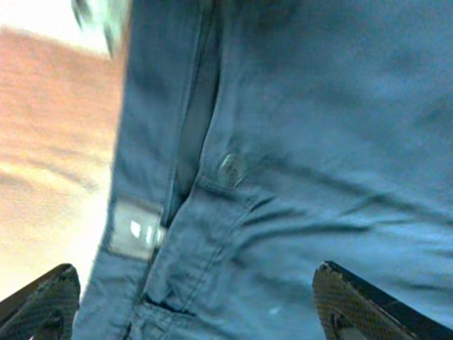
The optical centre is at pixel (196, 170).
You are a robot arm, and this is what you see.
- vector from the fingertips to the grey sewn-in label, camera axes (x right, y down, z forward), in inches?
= [-1.5, 0.4, 4.7]
